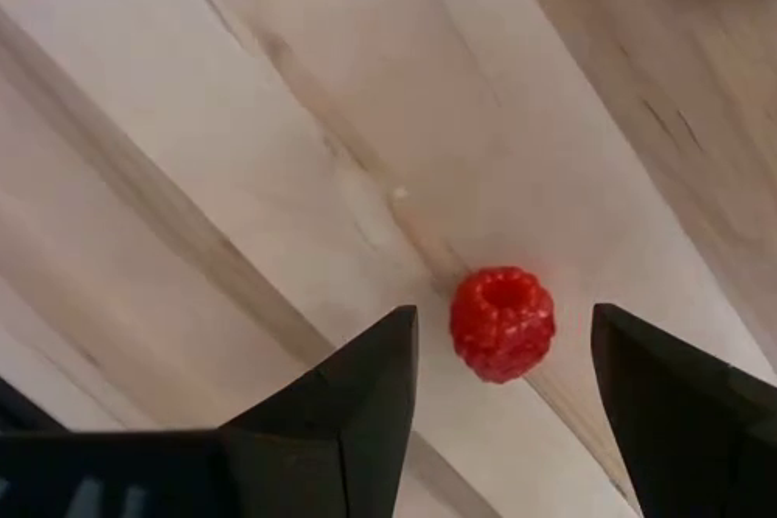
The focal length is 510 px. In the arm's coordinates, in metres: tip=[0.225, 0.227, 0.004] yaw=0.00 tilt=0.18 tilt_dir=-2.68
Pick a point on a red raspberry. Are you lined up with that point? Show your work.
Red raspberry: pixel (502, 321)
Going straight down, the gripper lands at: (512, 324)
Offset right in the picture: about -0.002 m
Offset up in the picture: about 0.003 m
Picture right, in the arm's axes = (cos(yaw), sin(yaw)) = (cos(0.00), sin(0.00)) = (1.000, 0.000)
Picture up, in the arm's axes = (-sin(yaw), cos(yaw)) = (0.000, 1.000)
Move = offset right * picture right + offset up * picture up = -0.002 * (1.000, 0.000) + 0.003 * (0.000, 1.000) = (-0.002, 0.003) m
Goal = tip + move = (0.225, 0.227) + (-0.002, 0.003) = (0.223, 0.230) m
Distance to move = sqrt((-0.002)^2 + 0.003^2) = 0.004 m
Lined up (within 0.02 m)? 0.004 < 0.02, so yes
